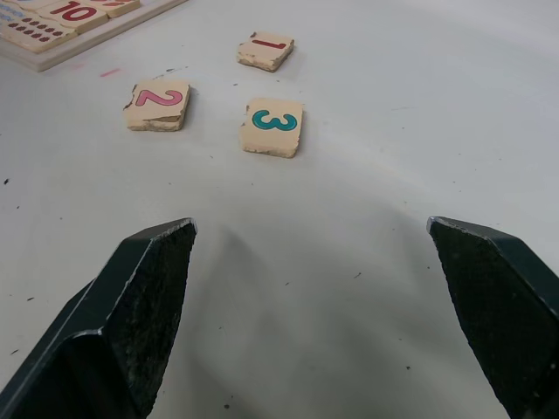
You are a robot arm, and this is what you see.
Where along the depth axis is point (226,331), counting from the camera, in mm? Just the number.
101
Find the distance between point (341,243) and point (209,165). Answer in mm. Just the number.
64
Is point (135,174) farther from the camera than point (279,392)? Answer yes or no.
Yes.
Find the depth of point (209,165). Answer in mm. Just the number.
144
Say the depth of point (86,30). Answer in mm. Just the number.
207
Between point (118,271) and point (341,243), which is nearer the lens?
point (118,271)
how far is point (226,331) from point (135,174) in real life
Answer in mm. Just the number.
75
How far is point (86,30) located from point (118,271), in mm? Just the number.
205
